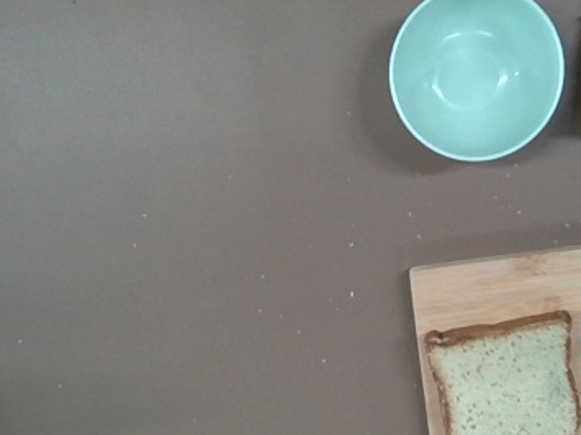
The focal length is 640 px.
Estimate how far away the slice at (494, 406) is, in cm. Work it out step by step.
Physical size ~ 11.0 cm
Edges: (441, 416), (575, 393)
Size in the image = sqrt((575 - 441)**2 + (416 - 393)**2) = 136 px
Distance = focal length * physical size / size in the image = 640 * 11.0 / 136 = 51.8 cm
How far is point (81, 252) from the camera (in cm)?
51.7
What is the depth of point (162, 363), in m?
0.535
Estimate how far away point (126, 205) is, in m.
0.509
